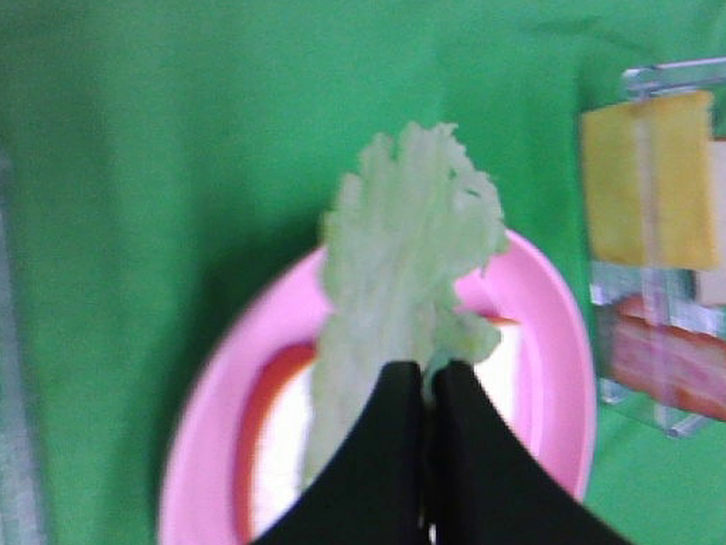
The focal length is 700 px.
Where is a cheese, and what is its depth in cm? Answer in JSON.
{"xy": [646, 170], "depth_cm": 35.0}
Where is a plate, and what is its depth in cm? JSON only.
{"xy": [520, 286], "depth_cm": 33.4}
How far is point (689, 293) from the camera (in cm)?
45.5
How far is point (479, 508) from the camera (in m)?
0.07
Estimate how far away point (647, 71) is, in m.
0.36
